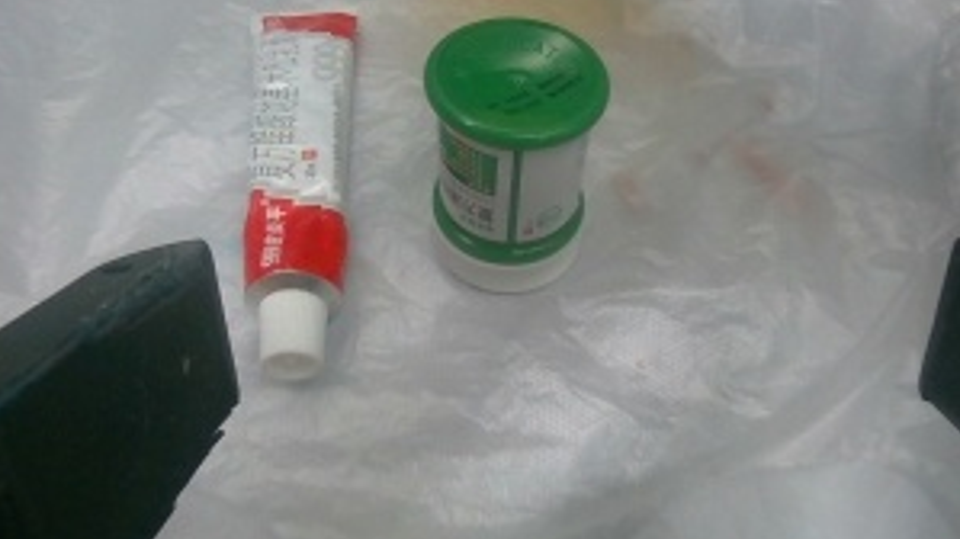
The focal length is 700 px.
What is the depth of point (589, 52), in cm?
15.5
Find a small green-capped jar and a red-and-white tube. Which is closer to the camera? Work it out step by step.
Small green-capped jar: at (515, 75), depth: about 14.9 cm
Red-and-white tube: at (303, 43), depth: about 21.0 cm
Compare the depths: 14.9 < 21.0
Answer: small green-capped jar
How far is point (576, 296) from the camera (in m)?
0.18
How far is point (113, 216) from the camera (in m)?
0.18
